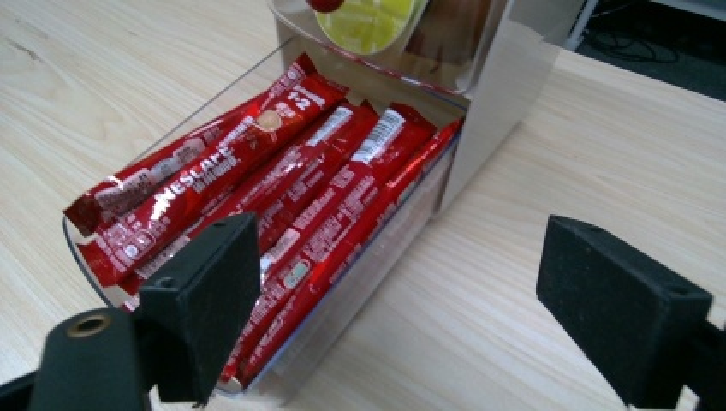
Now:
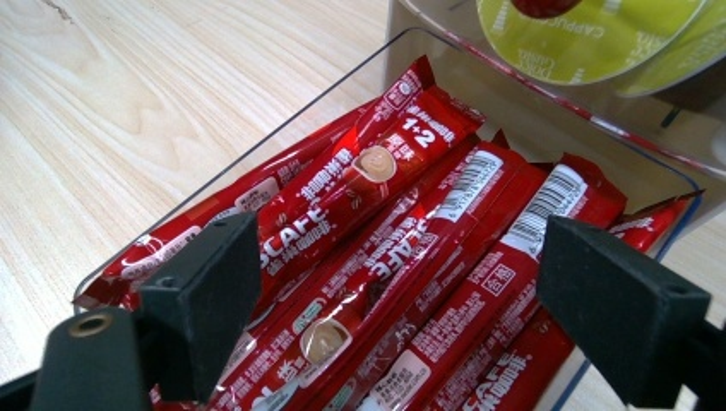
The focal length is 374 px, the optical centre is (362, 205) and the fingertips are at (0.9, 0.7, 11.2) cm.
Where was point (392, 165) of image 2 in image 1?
[278, 120]
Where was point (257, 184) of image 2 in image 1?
[188, 142]
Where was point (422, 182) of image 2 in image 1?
[304, 132]
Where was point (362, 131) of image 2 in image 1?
[262, 104]
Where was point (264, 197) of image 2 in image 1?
[194, 152]
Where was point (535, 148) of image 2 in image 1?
[382, 105]
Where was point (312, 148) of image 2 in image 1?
[228, 119]
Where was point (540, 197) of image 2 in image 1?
[374, 129]
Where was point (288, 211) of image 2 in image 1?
[207, 153]
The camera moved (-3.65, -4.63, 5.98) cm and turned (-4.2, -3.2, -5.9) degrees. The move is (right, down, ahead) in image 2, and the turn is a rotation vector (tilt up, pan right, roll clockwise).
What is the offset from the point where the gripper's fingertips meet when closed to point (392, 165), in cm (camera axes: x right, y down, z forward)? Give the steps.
Same point in image 1: (278, 120)
Lens distortion: small
With the camera's turn undone = (278, 120) rotated by (4.2, 3.2, 5.9) degrees = (309, 84)
Disparity in x = 309 - 392 = -83 px
Pixels from centre = 309 - 362 = -53 px
Depth = (focal length * move right - pixels from centre * move ahead) / disparity = (374 * (-3.65) - (-53) * 5.98) / (-83) = (-1365.1 - (-316.94)) / (-83) = -1048.16 / (-83) = 12.6 cm
Right of the camera = (x - centre x) * depth / focal length = (392 - 362) * 12.6 / 374 = 1.0 cm
Down from the camera = (y - centre y) * depth / focal length = (165 - 205) * 12.6 / 374 = -1.3 cm
From the fingertips = (right, down, depth) - fingertips = (1.0, -1.3, 12.6) - (0.9, 0.7, 11.2) = (0.1, -2.0, 1.4) cm
Between the fingers? no
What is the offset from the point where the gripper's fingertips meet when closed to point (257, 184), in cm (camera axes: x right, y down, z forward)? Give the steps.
Same point in image 1: (188, 142)
Lens distortion: small
With the camera's turn undone = (188, 142) rotated by (4.2, 3.2, 5.9) degrees = (219, 99)
Disparity in y = 99 - 184 = -85 px
Pixels from centre = 99 - 205 = -106 px
Depth = (focal length * move down - pixels from centre * move ahead) / disparity = (374 * (-4.63) - (-106) * 5.98) / (-85) = (-1731.62 - (-633.88)) / (-85) = -1097.74 / (-85) = 12.9 cm
Right of the camera = (x - centre x) * depth / focal length = (257 - 362) * 12.9 / 374 = -3.6 cm
Down from the camera = (y - centre y) * depth / focal length = (184 - 205) * 12.9 / 374 = -0.7 cm
From the fingertips = (right, down, depth) - fingertips = (-3.6, -0.7, 12.9) - (0.9, 0.7, 11.2) = (-4.5, -1.4, 1.7) cm
Between the fingers? no
